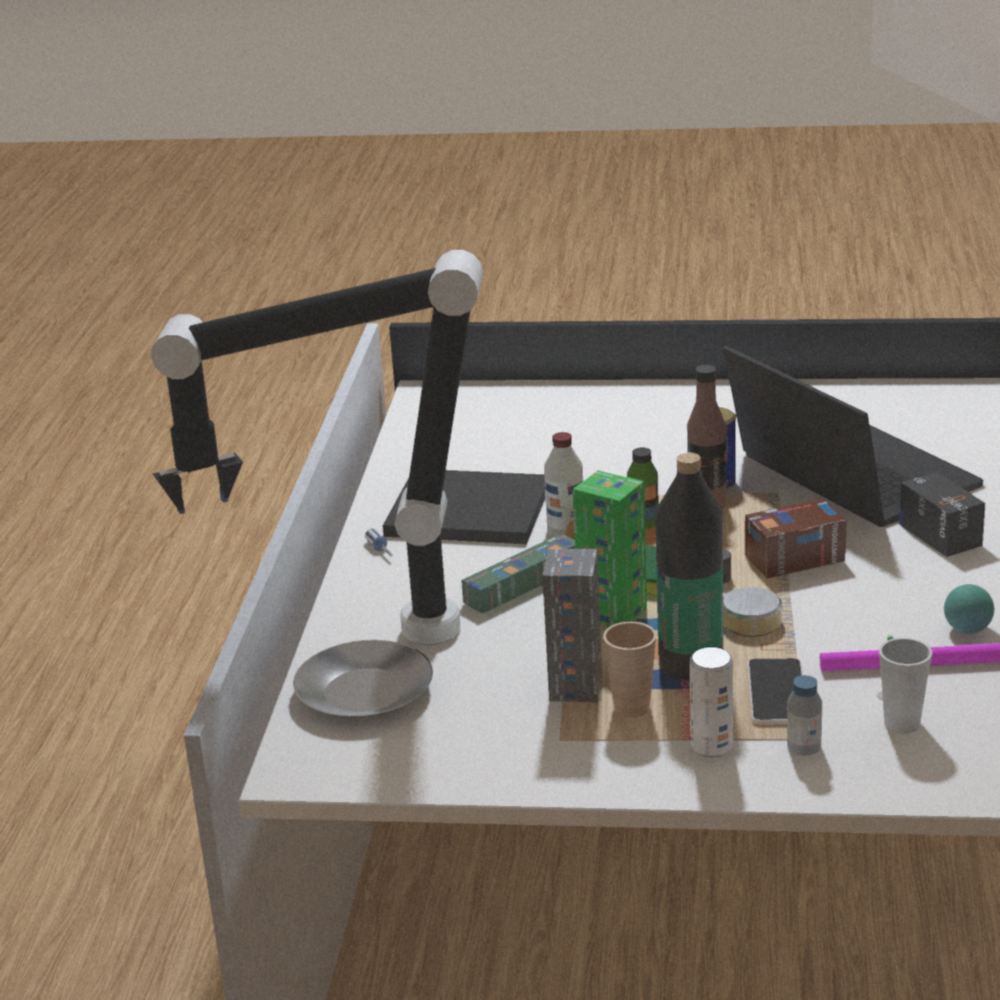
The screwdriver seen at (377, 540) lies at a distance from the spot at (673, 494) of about 0.6 m.
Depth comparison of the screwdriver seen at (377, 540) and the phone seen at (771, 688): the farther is the screwdriver.
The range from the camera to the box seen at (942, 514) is 2.9 m.
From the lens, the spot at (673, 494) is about 2.5 m away.
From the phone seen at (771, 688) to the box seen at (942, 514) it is 0.5 m.
